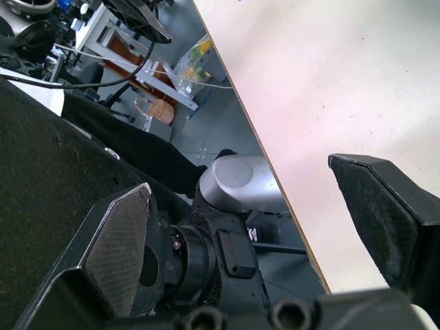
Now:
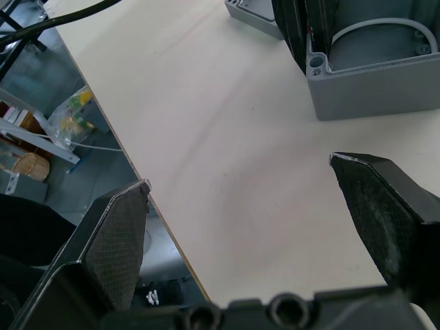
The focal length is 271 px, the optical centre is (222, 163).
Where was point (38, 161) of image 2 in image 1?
[166, 107]
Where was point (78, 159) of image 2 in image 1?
[196, 106]
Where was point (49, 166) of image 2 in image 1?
[173, 112]
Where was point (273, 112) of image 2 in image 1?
[386, 41]
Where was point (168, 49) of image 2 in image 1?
out of view
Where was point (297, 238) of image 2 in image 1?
hidden
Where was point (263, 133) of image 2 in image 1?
[371, 64]
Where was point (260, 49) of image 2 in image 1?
out of view
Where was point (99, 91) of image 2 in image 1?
[215, 33]
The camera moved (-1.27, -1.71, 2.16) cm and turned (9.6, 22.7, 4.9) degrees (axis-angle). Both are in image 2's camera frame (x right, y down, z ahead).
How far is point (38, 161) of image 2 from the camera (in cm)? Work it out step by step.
Same point in image 1: (166, 107)
Lens distortion: small
Without the rotation = (166, 107) rotated by (-9.6, -22.7, -4.9) degrees = (36, 159)
Parallax in x = 36 - 38 = -2 px, too small to triangulate
Depth by eye ≈ 128.6 cm
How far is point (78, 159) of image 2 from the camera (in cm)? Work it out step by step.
Same point in image 1: (196, 106)
Lens distortion: small
Without the rotation = (196, 106) rotated by (-9.6, -22.7, -4.9) degrees = (75, 156)
Parallax in x = 75 - 78 = -3 px, too small to triangulate
Depth by eye ≈ 128.3 cm
